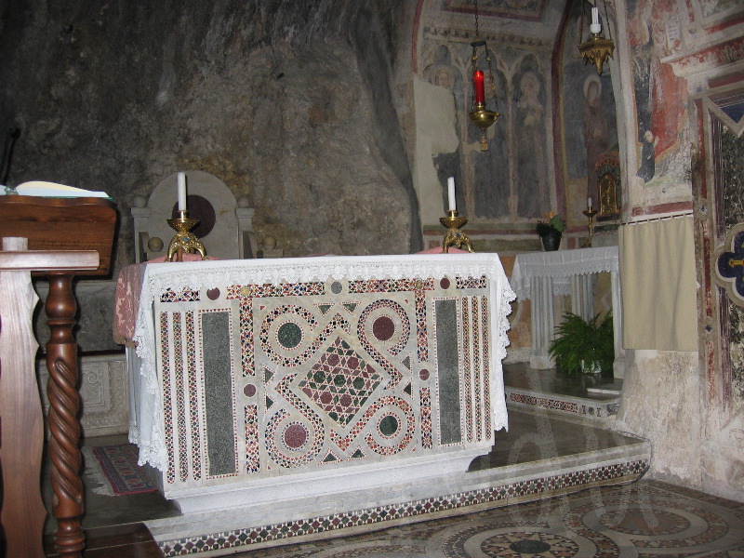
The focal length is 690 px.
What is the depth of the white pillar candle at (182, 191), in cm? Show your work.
Edges: (182, 171), (182, 211)
True size ≈ 19.9 cm
Size in pixels = 211 - 171 = 40 px
Depth = focal length · true size / size in pixels = 690 · 19.9 / 40 = 343.3 cm
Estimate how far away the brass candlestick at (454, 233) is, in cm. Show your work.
Edges: (449, 210), (449, 251)
True size ≈ 24.9 cm
Size in pixels = 251 - 210 = 41 px
Depth = focal length · true size / size in pixels = 690 · 24.9 / 41 = 419.0 cm
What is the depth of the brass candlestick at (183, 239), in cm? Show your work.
Edges: (182, 210), (182, 260)
True size ≈ 25.6 cm
Size in pixels = 260 - 210 = 50 px
Depth = focal length · true size / size in pixels = 690 · 25.6 / 50 = 353.3 cm
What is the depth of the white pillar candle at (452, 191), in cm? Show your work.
Edges: (450, 176), (452, 211)
True size ≈ 20.3 cm
Size in pixels = √((452 - 450)² + (211 - 176)²) = 35 px
Depth = focal length · true size / size in pixels = 690 · 20.3 / 35 = 400.2 cm
